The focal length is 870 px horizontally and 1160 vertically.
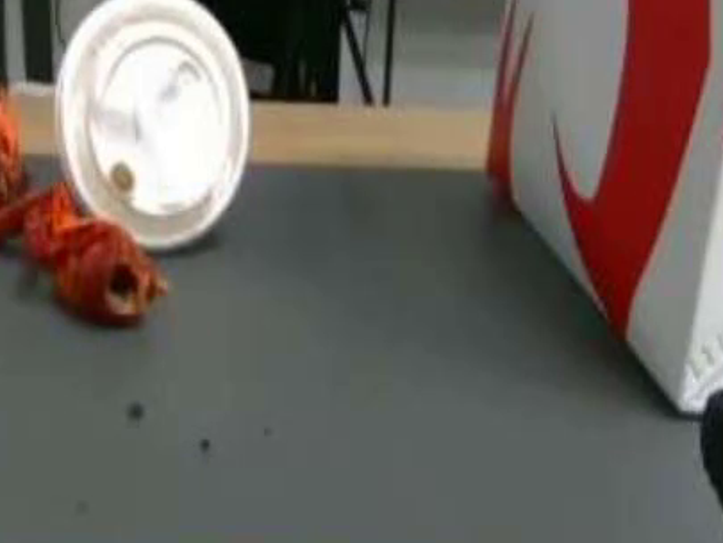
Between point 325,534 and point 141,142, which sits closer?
point 325,534

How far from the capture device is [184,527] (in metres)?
0.222

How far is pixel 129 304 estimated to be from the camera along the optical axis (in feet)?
1.081

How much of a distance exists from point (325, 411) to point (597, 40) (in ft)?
0.553

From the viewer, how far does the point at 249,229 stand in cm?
44.8

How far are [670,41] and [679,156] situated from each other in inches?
1.17

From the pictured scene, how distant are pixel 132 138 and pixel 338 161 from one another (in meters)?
0.225

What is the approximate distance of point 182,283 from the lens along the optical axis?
37.5 cm

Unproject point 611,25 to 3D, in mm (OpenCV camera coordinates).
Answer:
(95, -70, 354)

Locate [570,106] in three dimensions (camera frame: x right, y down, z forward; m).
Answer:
(0.089, -0.052, 0.393)

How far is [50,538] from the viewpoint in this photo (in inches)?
8.40

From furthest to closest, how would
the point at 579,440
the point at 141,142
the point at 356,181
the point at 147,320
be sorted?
the point at 356,181 > the point at 141,142 > the point at 147,320 > the point at 579,440

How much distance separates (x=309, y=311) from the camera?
35.5 cm

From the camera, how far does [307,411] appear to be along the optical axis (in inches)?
11.09

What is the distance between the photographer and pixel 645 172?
12.80 inches

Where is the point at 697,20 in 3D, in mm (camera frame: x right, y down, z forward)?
(106, -59, 295)

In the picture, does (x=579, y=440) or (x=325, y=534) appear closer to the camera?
(x=325, y=534)

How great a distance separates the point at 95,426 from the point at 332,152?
378 mm

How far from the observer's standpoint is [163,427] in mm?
266

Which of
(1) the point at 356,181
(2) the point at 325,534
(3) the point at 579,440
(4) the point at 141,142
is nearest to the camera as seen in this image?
(2) the point at 325,534

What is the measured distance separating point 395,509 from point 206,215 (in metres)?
0.203

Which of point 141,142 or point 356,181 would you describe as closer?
point 141,142

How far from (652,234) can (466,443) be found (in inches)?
3.79
